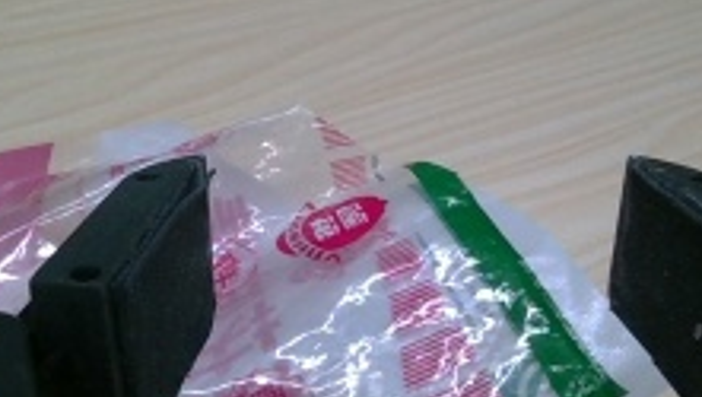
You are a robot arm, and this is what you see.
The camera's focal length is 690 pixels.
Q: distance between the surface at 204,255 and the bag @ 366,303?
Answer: 6.9 cm.
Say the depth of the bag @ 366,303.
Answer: 16.2 cm.
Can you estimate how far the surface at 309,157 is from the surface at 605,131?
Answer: 14.1 cm.
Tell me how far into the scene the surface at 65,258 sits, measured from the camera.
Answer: 7.7 cm.
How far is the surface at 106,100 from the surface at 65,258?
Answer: 20.3 cm.
